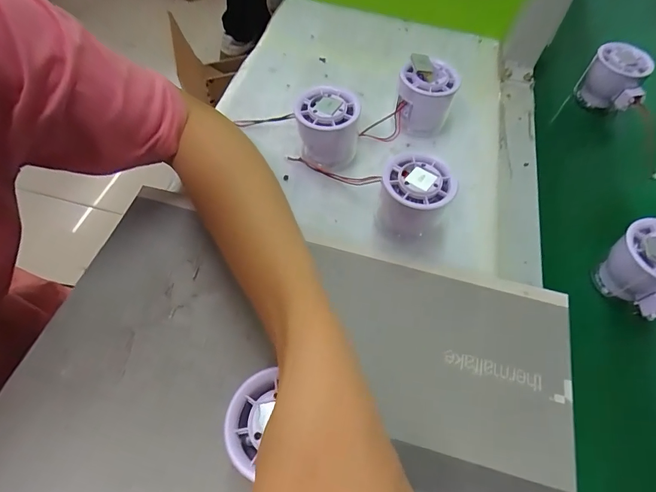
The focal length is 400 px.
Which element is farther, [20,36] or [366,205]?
[366,205]

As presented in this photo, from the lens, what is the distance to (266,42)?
487 millimetres

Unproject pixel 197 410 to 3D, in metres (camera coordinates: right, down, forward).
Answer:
(-0.086, 0.109, 0.263)

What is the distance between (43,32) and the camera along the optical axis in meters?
0.223

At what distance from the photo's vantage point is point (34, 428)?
25.0 centimetres

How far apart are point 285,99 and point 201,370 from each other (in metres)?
0.281

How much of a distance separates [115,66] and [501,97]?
0.397m

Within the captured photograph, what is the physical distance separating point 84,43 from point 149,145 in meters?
0.069

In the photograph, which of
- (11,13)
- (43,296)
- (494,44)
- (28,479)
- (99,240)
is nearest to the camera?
(11,13)

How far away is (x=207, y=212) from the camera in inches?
10.90

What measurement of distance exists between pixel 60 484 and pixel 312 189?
276mm

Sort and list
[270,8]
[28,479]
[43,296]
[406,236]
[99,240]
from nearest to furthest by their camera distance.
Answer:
[28,479] < [406,236] < [43,296] < [270,8] < [99,240]

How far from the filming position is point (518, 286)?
1.030 feet

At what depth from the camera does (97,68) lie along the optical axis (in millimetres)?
245

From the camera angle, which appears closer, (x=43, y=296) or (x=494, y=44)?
(x=43, y=296)

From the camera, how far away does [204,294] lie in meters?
0.302

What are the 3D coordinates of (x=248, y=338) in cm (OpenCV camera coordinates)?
(-5.7, 6.6, 28.4)

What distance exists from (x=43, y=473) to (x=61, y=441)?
0.018m

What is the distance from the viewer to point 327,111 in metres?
0.347

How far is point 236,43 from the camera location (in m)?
1.615

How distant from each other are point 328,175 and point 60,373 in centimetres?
25.7

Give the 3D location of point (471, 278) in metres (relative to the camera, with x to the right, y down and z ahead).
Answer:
(0.115, 0.026, 0.319)

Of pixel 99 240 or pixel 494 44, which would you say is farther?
pixel 99 240
